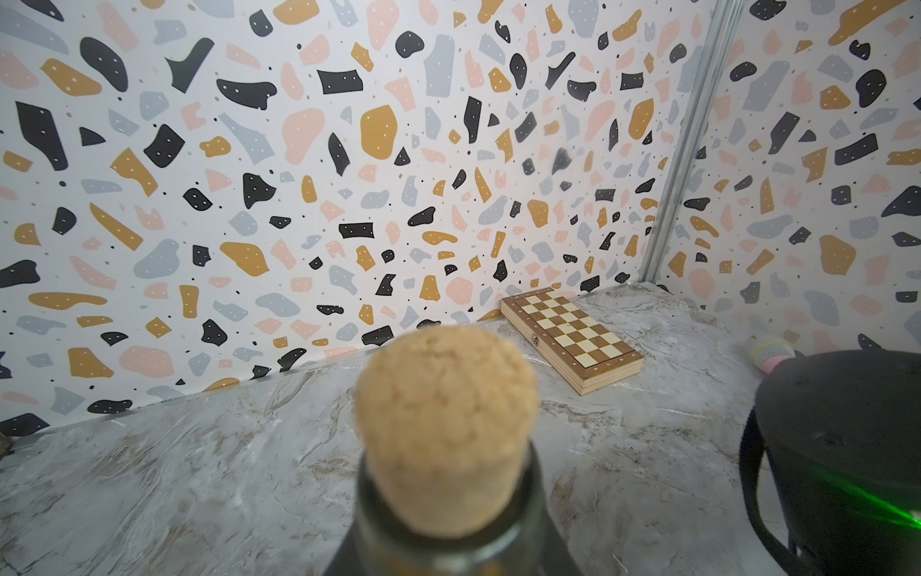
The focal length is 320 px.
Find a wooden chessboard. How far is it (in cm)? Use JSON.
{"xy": [593, 358], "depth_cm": 50.8}
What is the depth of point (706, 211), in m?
0.676
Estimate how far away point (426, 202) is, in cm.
53.2
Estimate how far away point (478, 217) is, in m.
0.579
